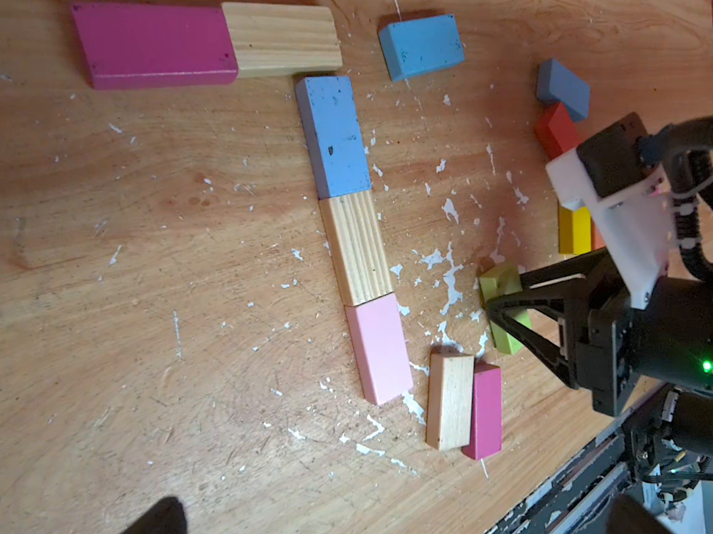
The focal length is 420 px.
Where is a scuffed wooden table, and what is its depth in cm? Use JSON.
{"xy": [17, 242], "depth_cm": 16.8}
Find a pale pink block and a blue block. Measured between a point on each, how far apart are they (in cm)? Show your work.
Pale pink block: pixel (378, 349), depth ≈ 25.3 cm
Blue block: pixel (333, 135), depth ≈ 23.3 cm
Offset in the image plane ≈ 11.7 cm
Depth offset = 25.3 − 23.3 = 2.0 cm
Distance = √(offset in the image plane² + depth offset²) = √(11.7² + 2.0²) = 11.9 cm
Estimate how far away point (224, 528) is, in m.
0.217
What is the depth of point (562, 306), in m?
0.280
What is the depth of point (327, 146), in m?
0.232
